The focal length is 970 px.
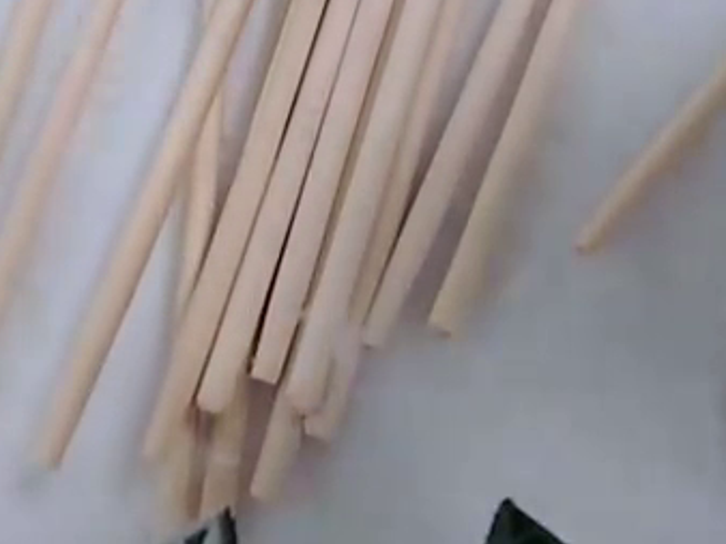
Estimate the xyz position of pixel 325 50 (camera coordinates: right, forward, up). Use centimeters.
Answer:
(-0.7, 17.8, 3.9)

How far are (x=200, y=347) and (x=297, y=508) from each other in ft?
0.107

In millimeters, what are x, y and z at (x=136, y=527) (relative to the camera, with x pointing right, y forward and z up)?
(-40, 167, -45)

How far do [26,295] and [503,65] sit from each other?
3.83 inches

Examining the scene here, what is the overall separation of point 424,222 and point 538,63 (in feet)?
0.107

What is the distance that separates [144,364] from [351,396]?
1.55 inches

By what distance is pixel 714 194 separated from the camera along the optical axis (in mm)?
160

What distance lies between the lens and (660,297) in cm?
15.7

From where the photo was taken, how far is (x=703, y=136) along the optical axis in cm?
16.3

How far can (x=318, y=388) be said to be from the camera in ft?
0.537

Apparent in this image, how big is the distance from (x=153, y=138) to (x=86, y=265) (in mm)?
27

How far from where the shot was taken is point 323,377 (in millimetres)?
164

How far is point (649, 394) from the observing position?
15.3 centimetres

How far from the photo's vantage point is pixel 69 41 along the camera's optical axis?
19.4 centimetres

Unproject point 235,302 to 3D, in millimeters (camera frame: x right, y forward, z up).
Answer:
(-22, 168, -5)

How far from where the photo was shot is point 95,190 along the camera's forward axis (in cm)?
18.5

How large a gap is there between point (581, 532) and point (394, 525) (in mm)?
30

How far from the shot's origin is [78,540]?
168 millimetres
